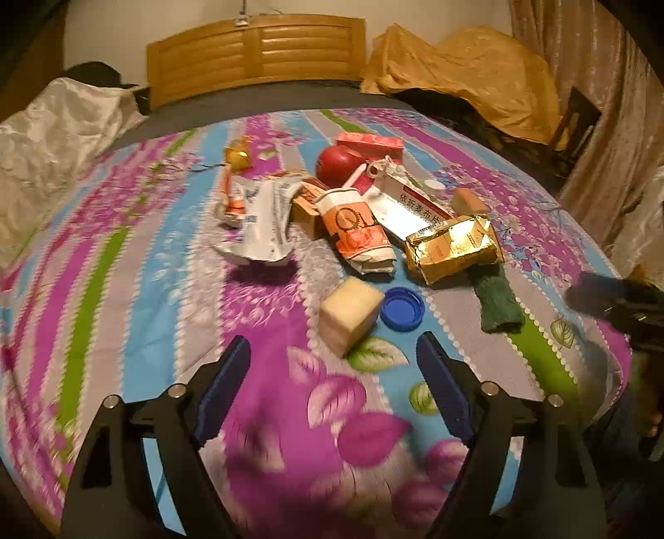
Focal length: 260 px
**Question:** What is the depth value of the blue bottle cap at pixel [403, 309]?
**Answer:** Roughly 22cm

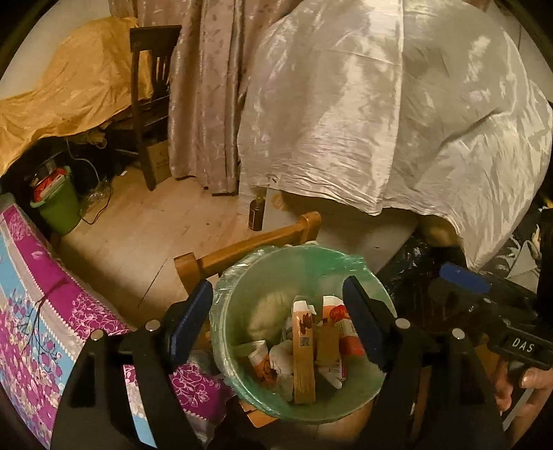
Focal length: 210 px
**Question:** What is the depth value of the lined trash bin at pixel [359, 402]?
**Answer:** Roughly 19cm

